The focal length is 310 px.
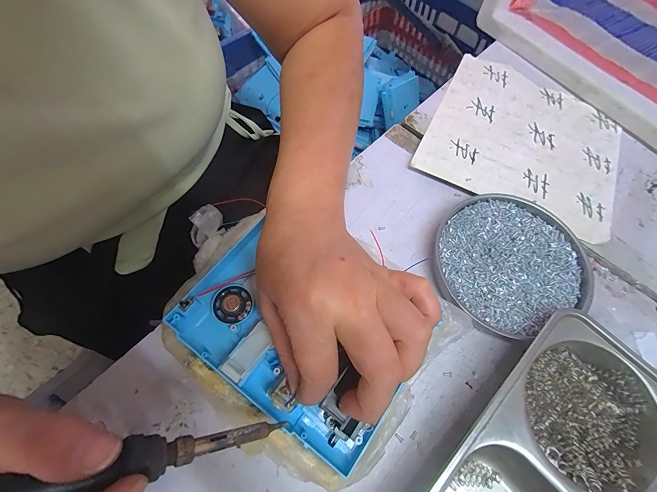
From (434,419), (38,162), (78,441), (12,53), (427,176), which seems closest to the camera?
(78,441)

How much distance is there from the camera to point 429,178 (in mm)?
342

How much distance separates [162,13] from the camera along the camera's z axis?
0.188m

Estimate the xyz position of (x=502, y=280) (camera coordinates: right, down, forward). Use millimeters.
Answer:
(158, 31, 280)

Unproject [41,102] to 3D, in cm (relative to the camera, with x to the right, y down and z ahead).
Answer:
(-14.9, -7.5, 16.4)

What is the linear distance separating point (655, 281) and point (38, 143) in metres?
0.494

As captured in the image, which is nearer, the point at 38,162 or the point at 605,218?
the point at 38,162

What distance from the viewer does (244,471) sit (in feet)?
0.741

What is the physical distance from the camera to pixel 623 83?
380 millimetres

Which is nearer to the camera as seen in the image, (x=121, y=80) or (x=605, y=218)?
(x=121, y=80)

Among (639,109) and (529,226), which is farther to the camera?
(639,109)

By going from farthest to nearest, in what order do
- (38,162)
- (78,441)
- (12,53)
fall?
(38,162) > (12,53) > (78,441)

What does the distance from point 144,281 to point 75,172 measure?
1.183ft

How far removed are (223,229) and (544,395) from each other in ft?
0.974

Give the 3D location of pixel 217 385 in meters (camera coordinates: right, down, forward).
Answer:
(-0.075, 0.094, 0.212)

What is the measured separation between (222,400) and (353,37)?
1.011ft

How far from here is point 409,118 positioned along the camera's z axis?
36.7 cm

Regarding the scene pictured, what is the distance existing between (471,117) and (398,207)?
159 mm

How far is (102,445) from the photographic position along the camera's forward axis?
131mm

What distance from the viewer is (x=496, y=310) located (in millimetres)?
264

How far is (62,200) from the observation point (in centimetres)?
20.0

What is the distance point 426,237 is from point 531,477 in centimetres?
20.0

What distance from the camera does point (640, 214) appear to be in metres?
0.324
